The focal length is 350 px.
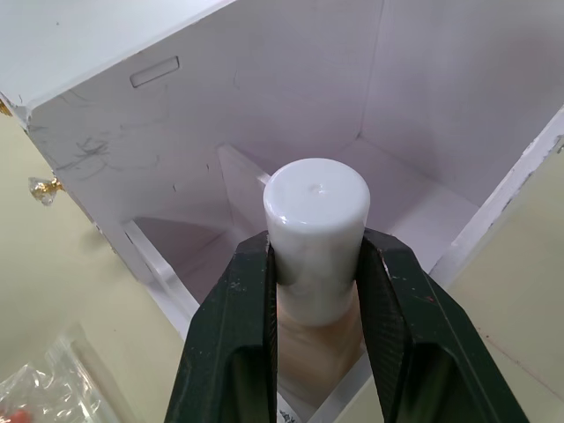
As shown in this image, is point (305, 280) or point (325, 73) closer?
point (305, 280)

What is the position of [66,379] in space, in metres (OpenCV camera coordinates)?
(-0.106, 0.082, 0.166)

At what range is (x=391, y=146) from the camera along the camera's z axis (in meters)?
0.234

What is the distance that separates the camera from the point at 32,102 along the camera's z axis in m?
0.103

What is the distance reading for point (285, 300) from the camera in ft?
0.314

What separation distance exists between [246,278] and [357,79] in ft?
0.557

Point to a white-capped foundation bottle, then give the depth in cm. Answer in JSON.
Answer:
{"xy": [315, 220], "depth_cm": 7.4}

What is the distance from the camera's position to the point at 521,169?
0.089 metres

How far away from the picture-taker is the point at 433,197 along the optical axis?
0.711ft

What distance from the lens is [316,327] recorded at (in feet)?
0.327

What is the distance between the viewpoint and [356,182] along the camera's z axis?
0.080 metres

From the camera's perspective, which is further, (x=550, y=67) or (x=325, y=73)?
(x=325, y=73)

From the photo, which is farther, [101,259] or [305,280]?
[101,259]

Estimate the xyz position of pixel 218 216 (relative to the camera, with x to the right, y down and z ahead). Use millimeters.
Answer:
(-34, 3, 183)

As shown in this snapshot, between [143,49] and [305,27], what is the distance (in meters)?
0.075

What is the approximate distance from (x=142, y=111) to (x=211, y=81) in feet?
0.097

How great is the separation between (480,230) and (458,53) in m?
0.124

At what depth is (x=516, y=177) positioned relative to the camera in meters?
0.089
